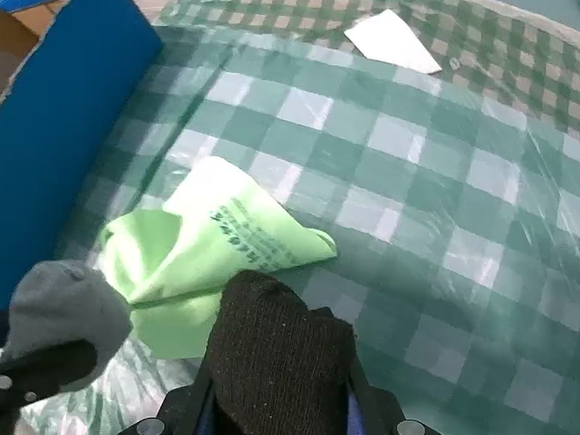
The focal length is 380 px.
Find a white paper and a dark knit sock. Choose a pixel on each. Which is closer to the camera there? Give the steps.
White paper: pixel (381, 37), depth: about 61.6 cm
Dark knit sock: pixel (281, 358), depth: about 9.3 cm
Compare the depths: 9.3 < 61.6
Answer: dark knit sock
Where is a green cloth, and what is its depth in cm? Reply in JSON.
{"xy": [169, 259], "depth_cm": 23.7}
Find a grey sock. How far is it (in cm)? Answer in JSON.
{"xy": [65, 300], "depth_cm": 12.8}
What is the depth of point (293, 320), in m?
0.10
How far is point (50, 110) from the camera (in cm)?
22.6
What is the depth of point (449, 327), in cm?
20.1
